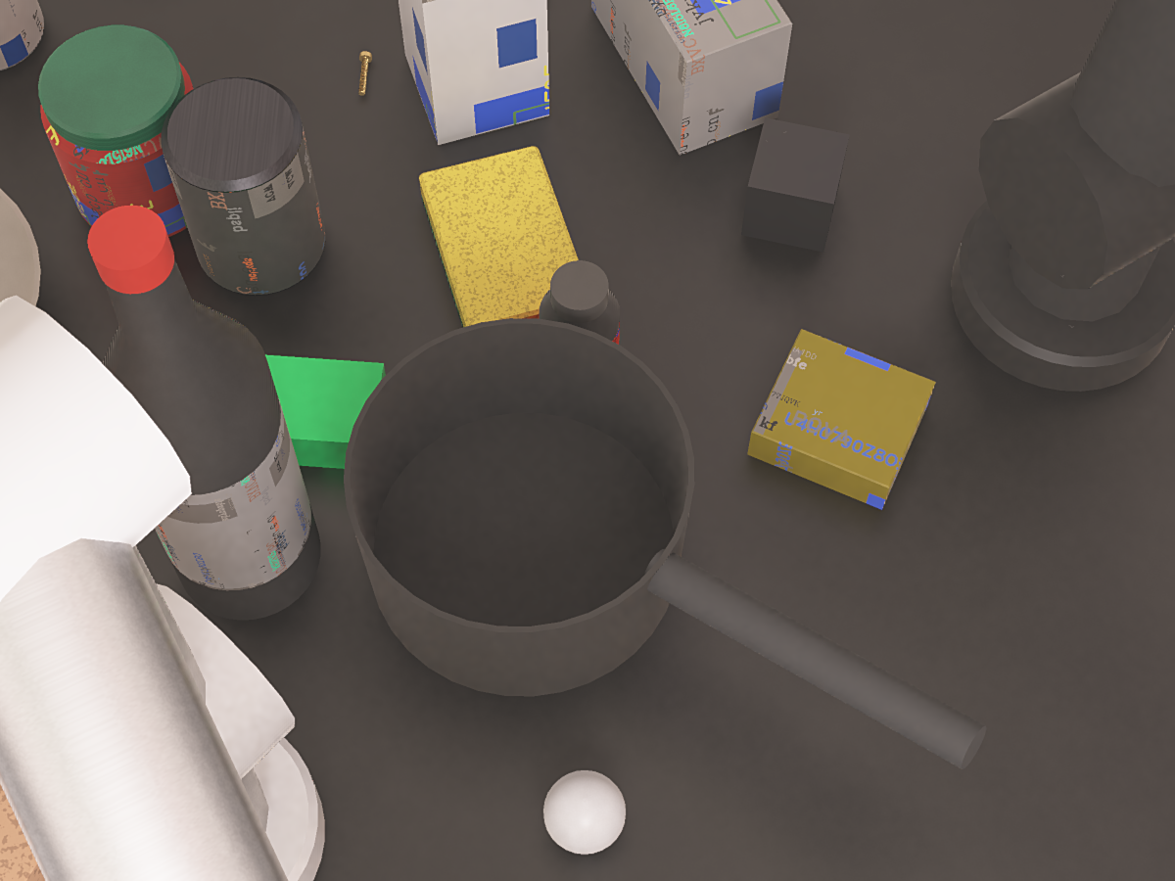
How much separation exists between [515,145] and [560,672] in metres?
0.345

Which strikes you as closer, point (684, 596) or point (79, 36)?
point (684, 596)

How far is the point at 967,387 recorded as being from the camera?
104.0 centimetres

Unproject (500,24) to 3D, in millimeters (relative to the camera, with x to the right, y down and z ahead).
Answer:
(-48, -229, 1036)

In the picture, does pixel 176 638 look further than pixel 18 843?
No

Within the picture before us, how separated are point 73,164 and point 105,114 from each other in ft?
0.127

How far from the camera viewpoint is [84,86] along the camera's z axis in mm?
1005

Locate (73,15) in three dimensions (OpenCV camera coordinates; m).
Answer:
(-0.316, -0.262, 1.157)

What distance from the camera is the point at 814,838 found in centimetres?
92.3

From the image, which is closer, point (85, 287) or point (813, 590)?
point (813, 590)

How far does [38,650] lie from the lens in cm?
54.7

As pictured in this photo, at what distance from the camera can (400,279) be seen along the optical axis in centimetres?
107.0

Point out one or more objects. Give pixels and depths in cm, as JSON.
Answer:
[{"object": "sponge", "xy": [496, 234], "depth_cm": 105.6}, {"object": "bolt", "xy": [364, 68], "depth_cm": 113.3}]

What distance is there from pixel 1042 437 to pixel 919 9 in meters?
0.301

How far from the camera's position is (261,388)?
82.1 cm

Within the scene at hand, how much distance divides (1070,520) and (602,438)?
0.834 feet

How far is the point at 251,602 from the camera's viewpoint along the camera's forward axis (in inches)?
37.62

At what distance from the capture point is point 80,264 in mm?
1074
